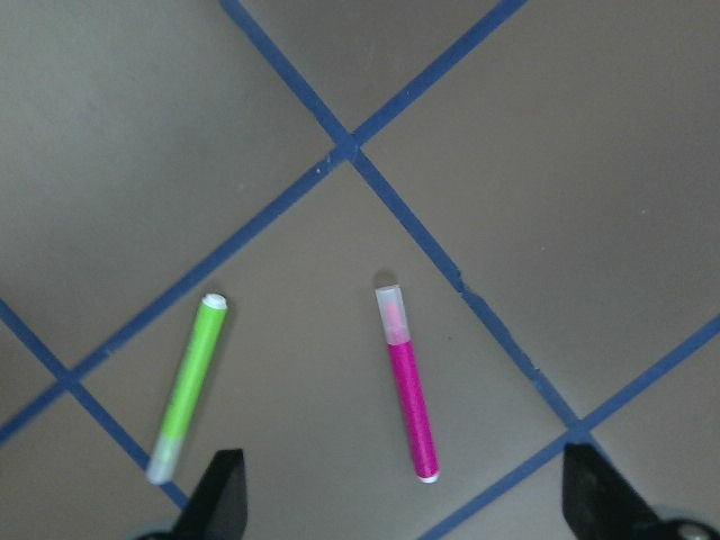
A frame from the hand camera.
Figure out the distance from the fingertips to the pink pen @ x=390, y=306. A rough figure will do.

0.16 m

